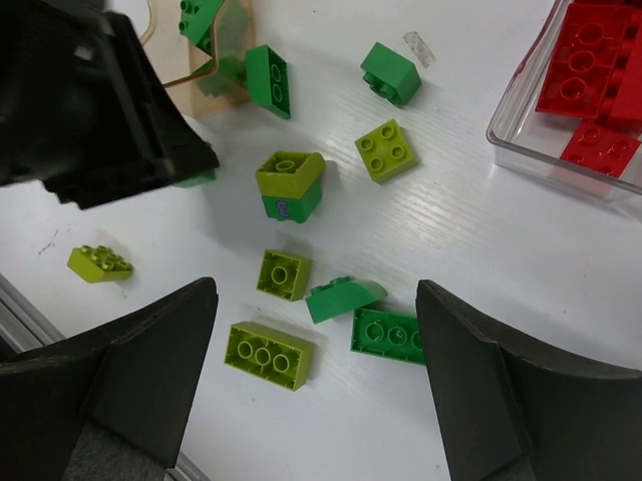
Compared with the lime brick @ (96, 265), which side is the square green brick @ (284, 276) on in the image, left or right?
Answer: right
Is the green block @ (262, 351) narrow enough for gripper fingers that max out at 0.7 inches?
Answer: No
Moving the lime brick @ (96, 265) horizontally to reach the green block @ (262, 351): right or left?
Answer: right
Determine whether the green block @ (262, 351) is down or up from the lime brick @ (96, 265) in the image.
Answer: down
From what you can see on screen, is the square green brick @ (284, 276) up or down from the green block @ (262, 351)?
Answer: up
